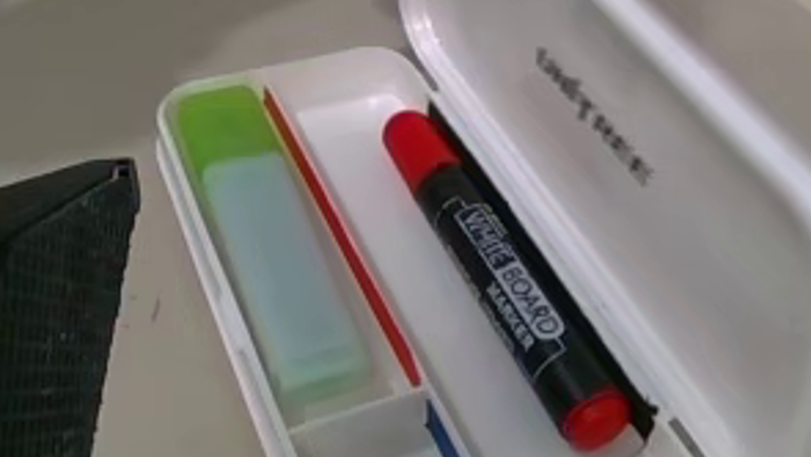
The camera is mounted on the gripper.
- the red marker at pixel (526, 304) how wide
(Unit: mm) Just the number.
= 20
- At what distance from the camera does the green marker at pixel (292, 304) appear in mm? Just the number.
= 297
